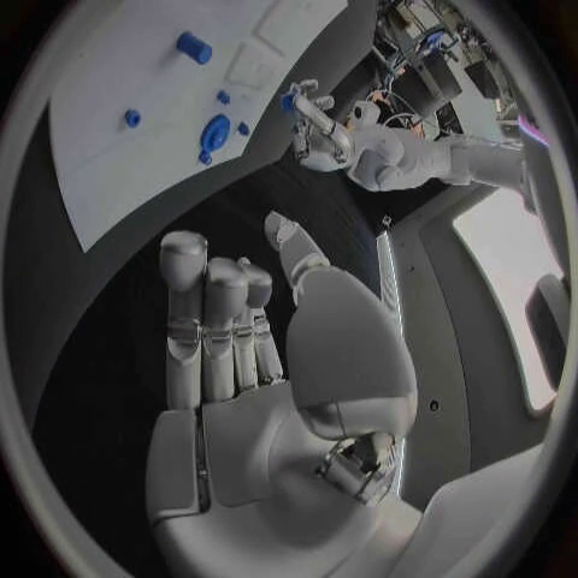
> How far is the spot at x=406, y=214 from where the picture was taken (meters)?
Roughly 2.480 m.
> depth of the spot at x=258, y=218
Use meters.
The depth is 0.992 m.
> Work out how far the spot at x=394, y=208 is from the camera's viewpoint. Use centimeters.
Maybe 254.8 cm.
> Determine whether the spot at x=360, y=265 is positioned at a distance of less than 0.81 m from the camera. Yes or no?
no
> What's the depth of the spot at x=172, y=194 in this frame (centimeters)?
Around 25.2 cm.
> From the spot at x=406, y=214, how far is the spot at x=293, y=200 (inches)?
About 102.6 in.
